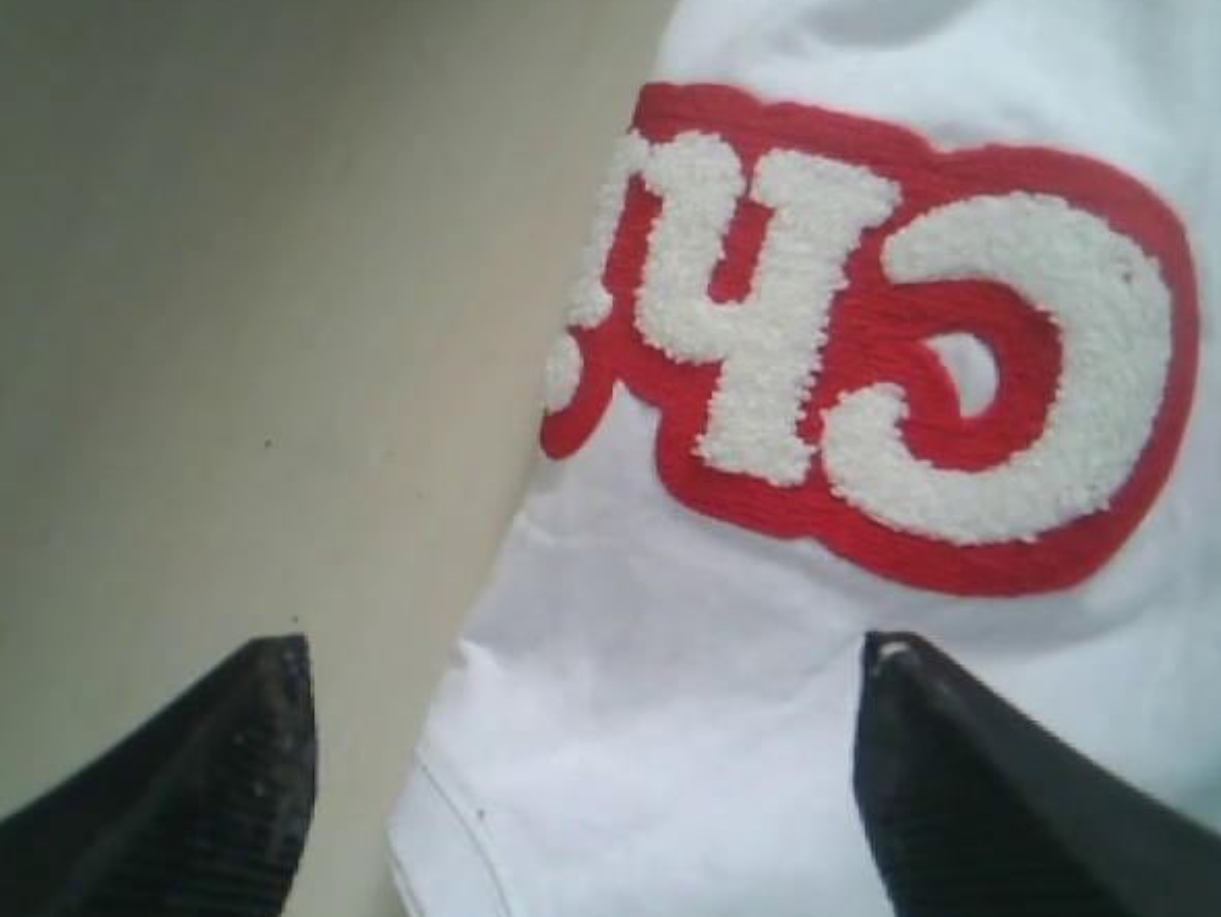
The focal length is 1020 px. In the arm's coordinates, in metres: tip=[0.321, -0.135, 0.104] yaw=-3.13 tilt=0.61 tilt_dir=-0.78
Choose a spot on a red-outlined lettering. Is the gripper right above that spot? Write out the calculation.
Red-outlined lettering: at (882, 359)
Spot straight below the gripper: (822, 608)
Error right in the picture ≈ 0.015 m
Error up in the picture ≈ 0.055 m
Picture right, in the arm's axes = (cos(yaw), sin(yaw)) = (cos(-3.13), sin(-3.13)) = (-1.000, -0.012)
Picture up, in the arm's axes = (-sin(yaw), cos(yaw)) = (0.012, -1.000)
Move = error right × picture right + error up × picture up = 0.015 × (-1.000, -0.012) + 0.055 × (0.012, -1.000) = (-0.014, -0.055) m
Goal = tip + move = (0.321, -0.135) + (-0.014, -0.055) = (0.307, -0.190) m
Length of the move = √((-0.014)² + (-0.055)²) = 0.057 m
Lined up (within 0.02 m)? 0.057 ≥ 0.02, so no
